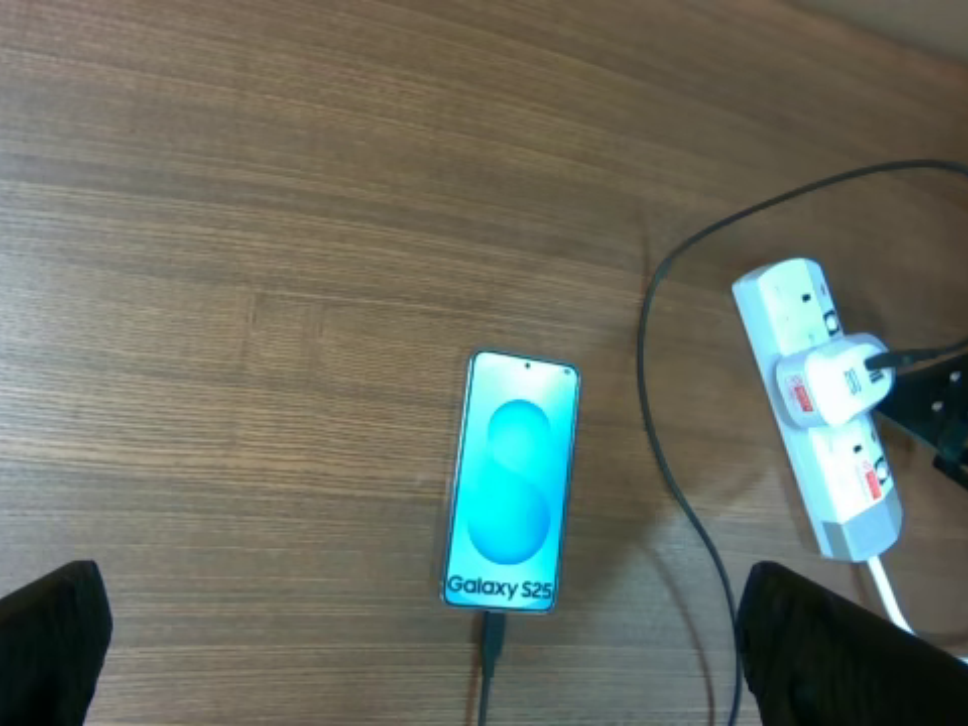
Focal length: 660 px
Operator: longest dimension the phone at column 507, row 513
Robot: Roughly 0.146m at its longest.
